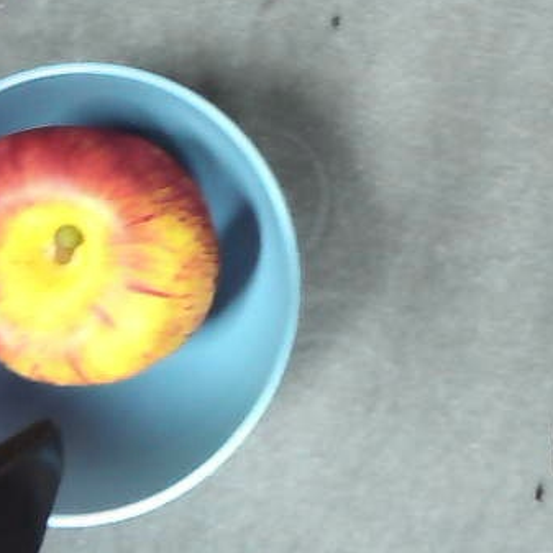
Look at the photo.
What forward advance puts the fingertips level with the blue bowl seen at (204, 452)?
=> About 5.8 cm, forward only.
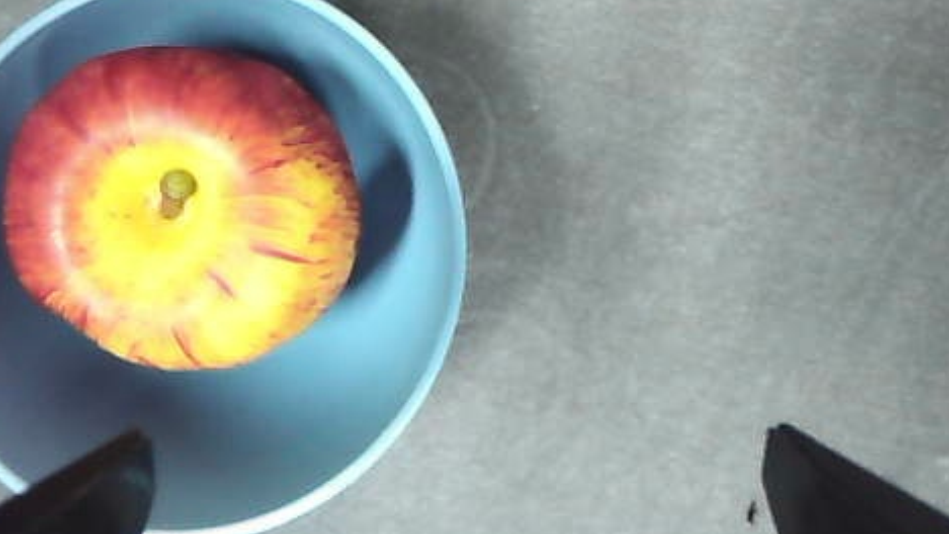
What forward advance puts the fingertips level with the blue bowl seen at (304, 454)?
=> About 6.8 cm, forward only.
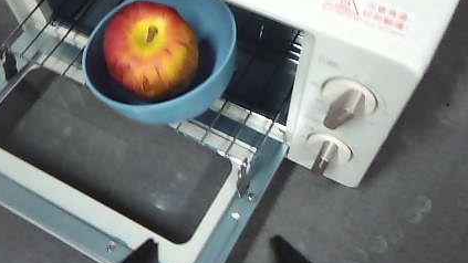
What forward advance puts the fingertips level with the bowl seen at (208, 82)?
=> About 23.0 cm, forward only.
